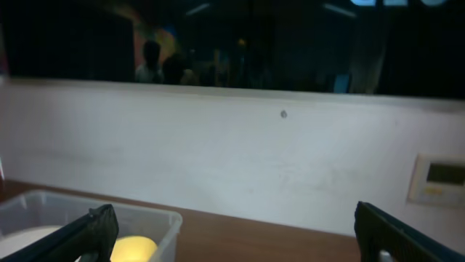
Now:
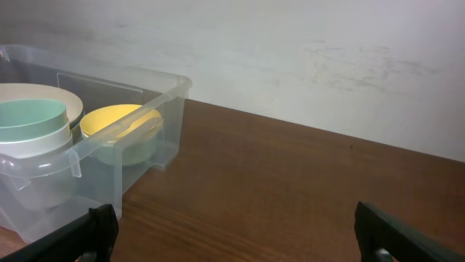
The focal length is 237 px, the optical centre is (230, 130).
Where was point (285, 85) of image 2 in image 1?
[259, 193]
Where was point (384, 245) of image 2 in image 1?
on the gripper
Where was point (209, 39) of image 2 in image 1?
[193, 160]
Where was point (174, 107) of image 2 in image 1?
[169, 247]
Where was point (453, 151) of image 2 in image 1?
hidden
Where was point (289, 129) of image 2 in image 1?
[268, 232]
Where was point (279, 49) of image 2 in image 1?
[250, 166]
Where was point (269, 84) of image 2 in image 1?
[247, 193]
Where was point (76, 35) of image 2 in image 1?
[78, 158]
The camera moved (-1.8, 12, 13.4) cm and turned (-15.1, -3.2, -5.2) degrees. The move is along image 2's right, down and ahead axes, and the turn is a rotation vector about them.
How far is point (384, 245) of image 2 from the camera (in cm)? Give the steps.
Same point in image 1: it moves with the camera, so can't triangulate
Estimated depth ≈ 7.7 cm
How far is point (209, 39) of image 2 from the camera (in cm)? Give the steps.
Same point in image 1: (193, 160)
Lens distortion: small
Without the rotation = (193, 160) rotated by (15.1, 3.2, 5.2) degrees = (207, 94)
Shift in y = 94 − 39 = 55 px
Pixels from centre = 94 − 130 = -36 px
Depth = (focal length × move down − pixels from centre × move ahead) / shift = (237 × 12 − (-36) × 13.4) / 55 = (2844 − (-482.4)) / 55 = 3326.4 / 55 = 60.5 cm
